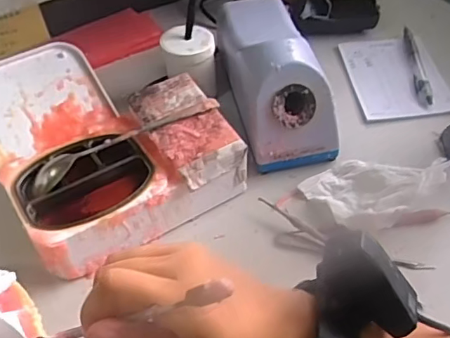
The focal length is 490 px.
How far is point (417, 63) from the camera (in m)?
0.587
